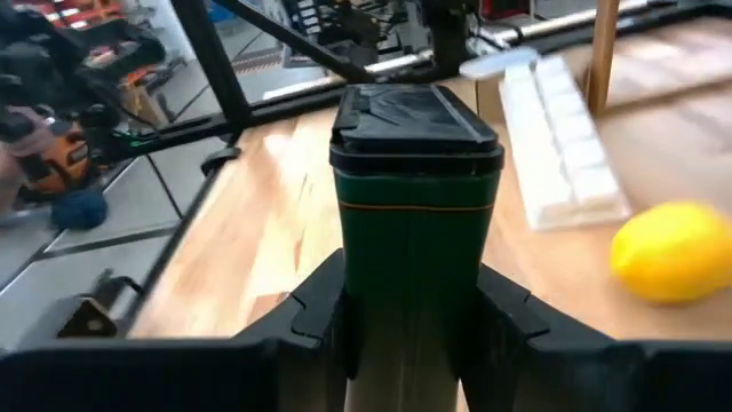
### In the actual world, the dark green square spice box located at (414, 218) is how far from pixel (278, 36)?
Roughly 0.549 metres

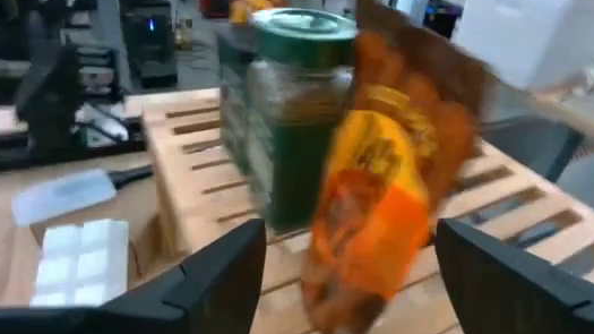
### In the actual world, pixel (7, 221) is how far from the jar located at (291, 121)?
Roughly 0.417 metres

